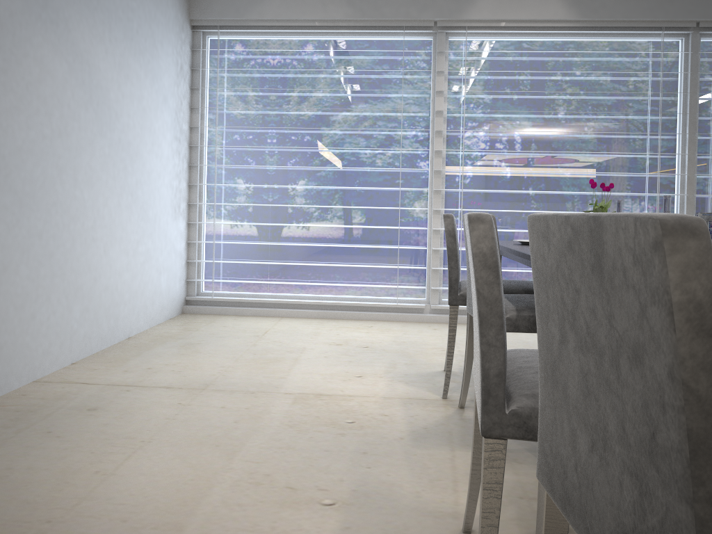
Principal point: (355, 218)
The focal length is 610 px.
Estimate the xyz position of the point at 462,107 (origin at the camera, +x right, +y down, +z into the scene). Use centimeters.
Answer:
(77, -80, 444)

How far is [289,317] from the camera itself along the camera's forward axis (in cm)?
437

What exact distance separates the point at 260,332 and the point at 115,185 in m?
1.22

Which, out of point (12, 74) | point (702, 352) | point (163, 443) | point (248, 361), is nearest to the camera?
point (702, 352)

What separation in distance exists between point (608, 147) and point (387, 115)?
5.20 feet

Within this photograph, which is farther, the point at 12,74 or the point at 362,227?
the point at 362,227

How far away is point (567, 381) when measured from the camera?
2.44 feet

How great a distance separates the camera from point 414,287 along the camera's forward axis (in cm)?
437

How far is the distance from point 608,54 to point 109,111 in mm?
3348

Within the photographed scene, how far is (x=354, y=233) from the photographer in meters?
4.51

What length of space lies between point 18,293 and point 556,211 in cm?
333

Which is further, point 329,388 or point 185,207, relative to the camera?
point 185,207

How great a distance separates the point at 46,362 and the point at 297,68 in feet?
8.79

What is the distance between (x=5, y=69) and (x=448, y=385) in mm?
2162

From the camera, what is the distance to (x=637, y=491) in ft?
1.87

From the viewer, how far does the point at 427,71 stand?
14.6ft

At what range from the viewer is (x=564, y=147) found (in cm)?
439

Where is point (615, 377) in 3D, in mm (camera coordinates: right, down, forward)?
(255, 157, 606)

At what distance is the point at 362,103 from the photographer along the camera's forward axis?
14.7 ft

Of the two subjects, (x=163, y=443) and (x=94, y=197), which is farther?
(x=94, y=197)

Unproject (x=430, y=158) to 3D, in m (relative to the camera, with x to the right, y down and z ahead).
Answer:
(0.54, -0.43, 4.42)

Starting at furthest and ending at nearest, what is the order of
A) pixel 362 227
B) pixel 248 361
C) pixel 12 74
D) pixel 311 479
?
pixel 362 227 > pixel 248 361 > pixel 12 74 > pixel 311 479

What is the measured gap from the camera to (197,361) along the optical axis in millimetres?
3031
